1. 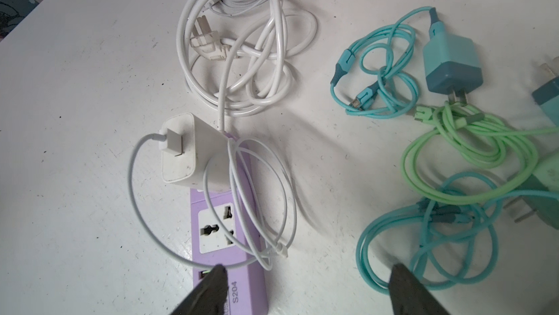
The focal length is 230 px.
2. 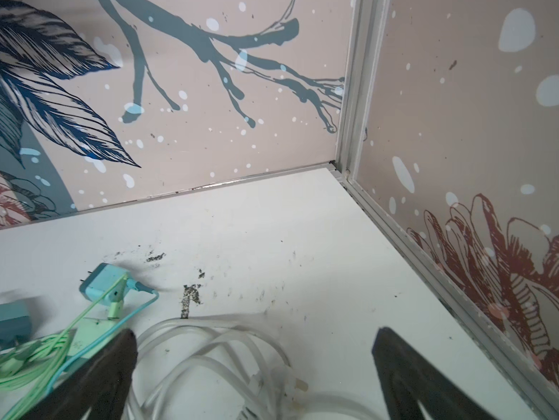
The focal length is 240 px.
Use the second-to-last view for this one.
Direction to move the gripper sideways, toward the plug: right.
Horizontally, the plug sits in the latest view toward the left.
